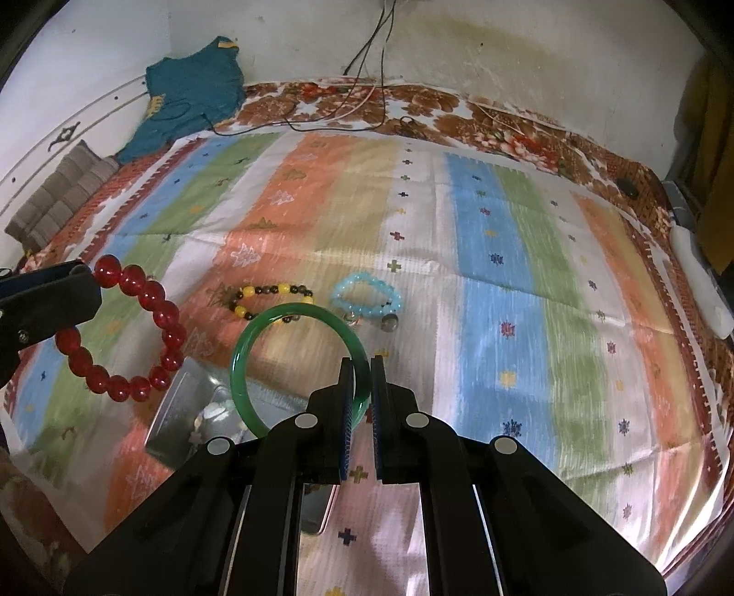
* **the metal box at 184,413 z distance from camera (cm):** 18.3
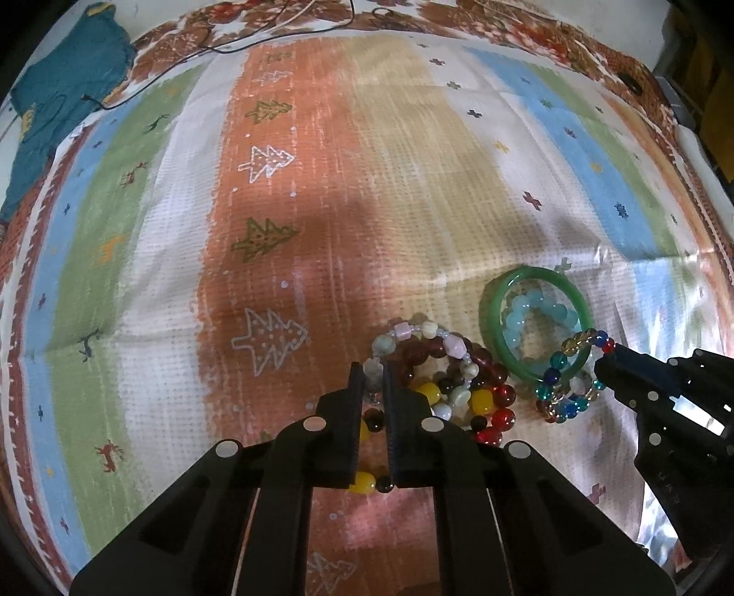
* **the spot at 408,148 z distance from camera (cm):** 18.7
